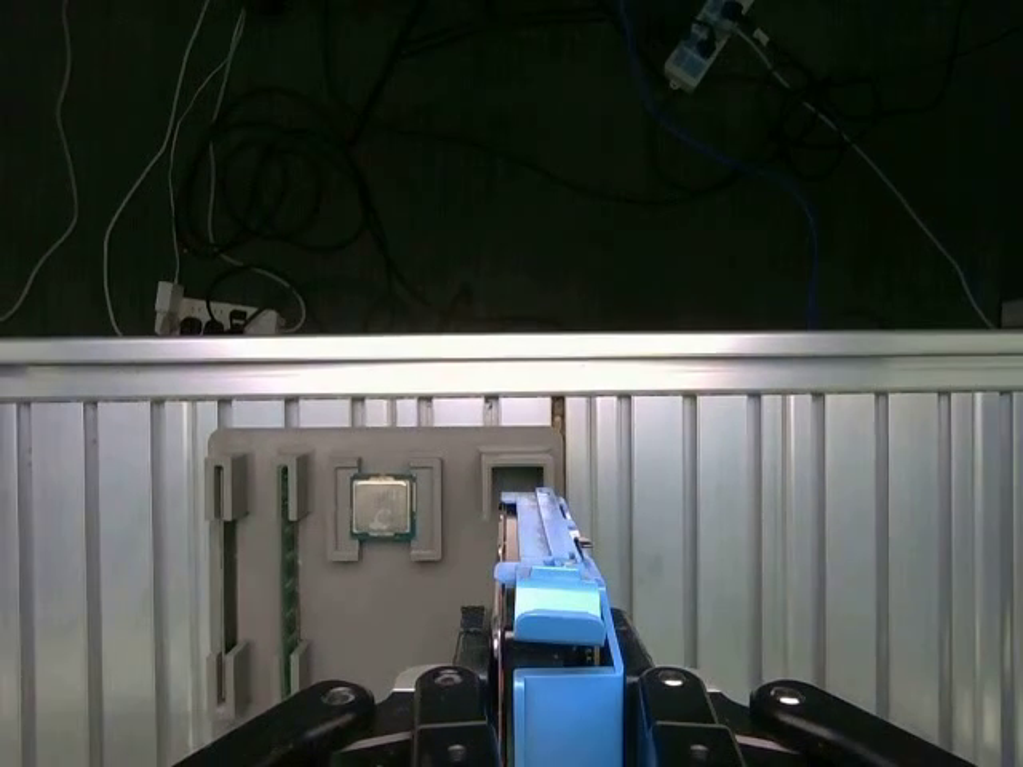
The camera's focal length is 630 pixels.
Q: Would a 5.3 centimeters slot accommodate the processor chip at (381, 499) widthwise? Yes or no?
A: Yes.
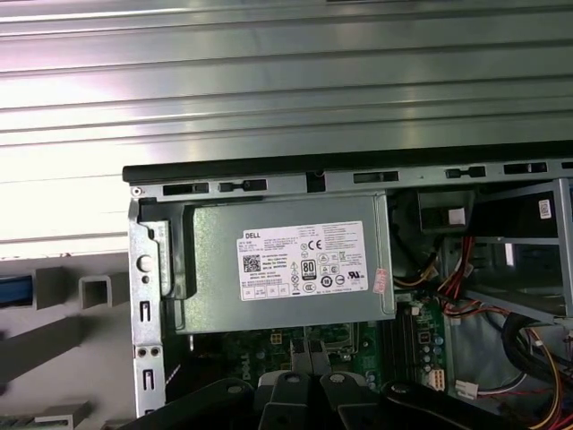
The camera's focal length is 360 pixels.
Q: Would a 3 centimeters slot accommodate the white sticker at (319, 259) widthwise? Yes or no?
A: No.
